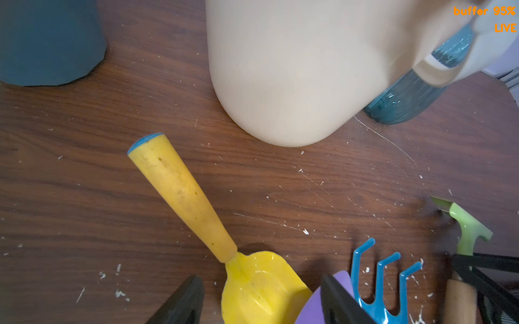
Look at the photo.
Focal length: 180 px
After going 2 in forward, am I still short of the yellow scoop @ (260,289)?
Nope
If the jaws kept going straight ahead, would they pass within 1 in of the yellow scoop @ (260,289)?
Nope
